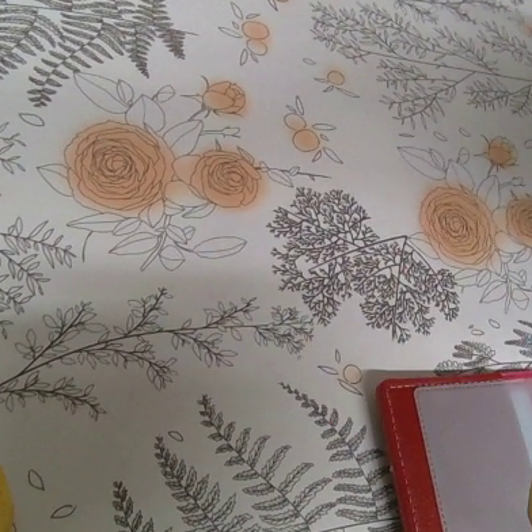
Q: What's the left-right separation from the fingertips to the red card holder at 396,392 in cm?
A: Right: 4.6 centimeters.
Q: would 20 centimeters of forward travel leave the gripper short of the red card holder at 396,392
A: No.
